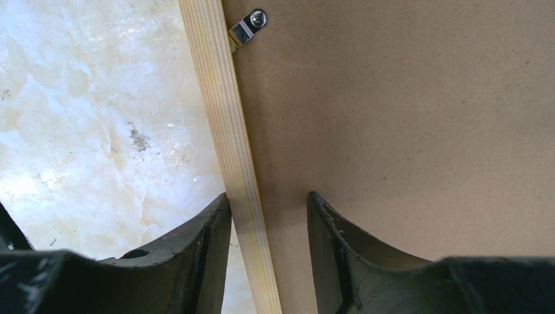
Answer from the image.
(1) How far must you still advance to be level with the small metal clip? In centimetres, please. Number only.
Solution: 3.6
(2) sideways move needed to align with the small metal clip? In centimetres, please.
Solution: left: 0.6
